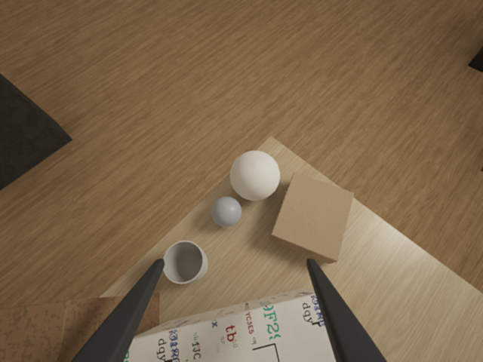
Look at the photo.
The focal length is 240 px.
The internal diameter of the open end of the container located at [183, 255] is 4 cm.
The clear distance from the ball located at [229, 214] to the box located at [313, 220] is 4 cm.
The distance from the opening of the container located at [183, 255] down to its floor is 5 cm.
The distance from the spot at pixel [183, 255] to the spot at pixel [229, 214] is 8 cm.
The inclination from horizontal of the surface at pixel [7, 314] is 0 deg.
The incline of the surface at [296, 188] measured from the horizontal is 0 deg.
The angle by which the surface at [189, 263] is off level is 0 deg.
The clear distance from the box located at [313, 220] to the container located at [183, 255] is 8 cm.
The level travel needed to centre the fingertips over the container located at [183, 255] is 6 cm.
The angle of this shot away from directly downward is 24 deg.
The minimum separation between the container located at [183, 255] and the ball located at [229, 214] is 4 cm.
